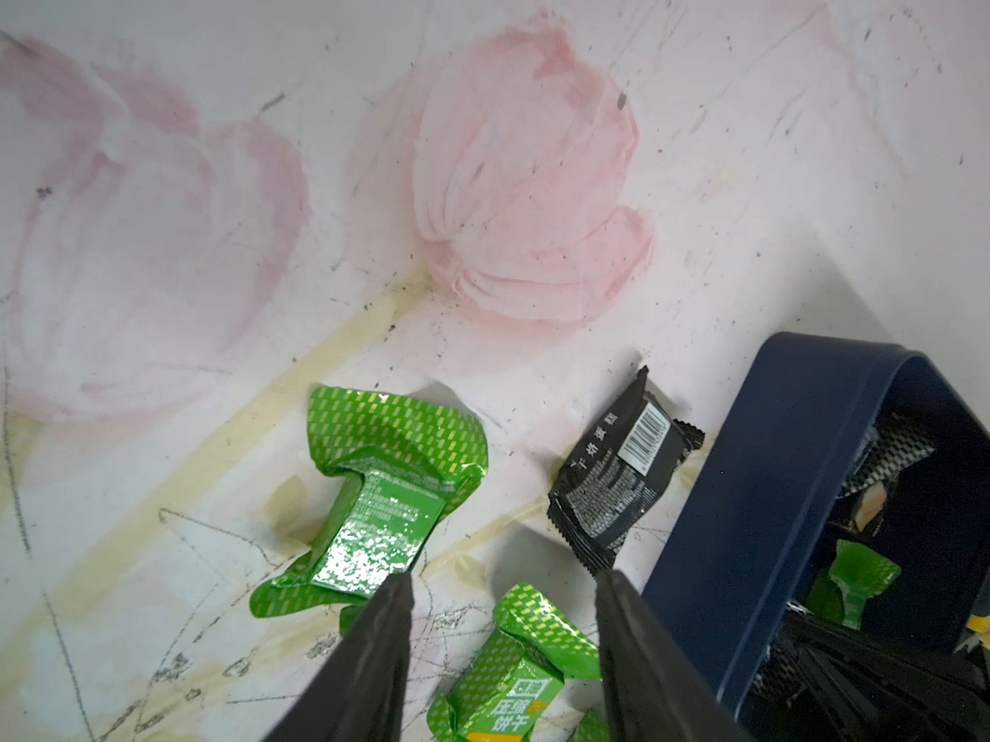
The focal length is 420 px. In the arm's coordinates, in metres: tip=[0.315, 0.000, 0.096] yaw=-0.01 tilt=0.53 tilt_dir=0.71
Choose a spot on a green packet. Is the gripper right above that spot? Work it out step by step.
Green packet: at (408, 449)
Going straight down, the gripper lands at: (434, 485)
Gap right in the image: about -0.008 m
Gap up in the image: about 0.011 m
Image right, in the arm's axes = (cos(yaw), sin(yaw)) = (cos(-0.01), sin(-0.01)) = (1.000, -0.010)
Image up, in the arm's axes = (-sin(yaw), cos(yaw)) = (0.010, 1.000)
Move = gap right * image right + gap up * image up = -0.008 * (1.000, -0.010) + 0.011 * (0.010, 1.000) = (-0.008, 0.011) m
Target = tip + move = (0.315, 0.000) + (-0.008, 0.011) = (0.307, 0.011) m
Length of the move = sqrt((-0.008)^2 + 0.011^2) = 0.014 m
Lined up (within 0.02 m)? 0.014 < 0.02, so yes
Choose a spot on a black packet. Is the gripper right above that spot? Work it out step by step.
Black packet: at (626, 457)
Going straight down, the gripper lands at: (434, 485)
Gap right in the image: about 0.081 m
Gap up in the image: about 0.001 m
Image right, in the arm's axes = (cos(yaw), sin(yaw)) = (cos(-0.01), sin(-0.01)) = (1.000, -0.010)
Image up, in the arm's axes = (-sin(yaw), cos(yaw)) = (0.010, 1.000)
Move = gap right * image right + gap up * image up = 0.081 * (1.000, -0.010) + 0.001 * (0.010, 1.000) = (0.081, 0.000) m
Target = tip + move = (0.315, 0.000) + (0.081, 0.000) = (0.396, 0.000) m
Length of the move = sqrt(0.081^2 + 0.000^2) = 0.081 m
Lined up (within 0.02 m)? 0.081 >= 0.02, so no
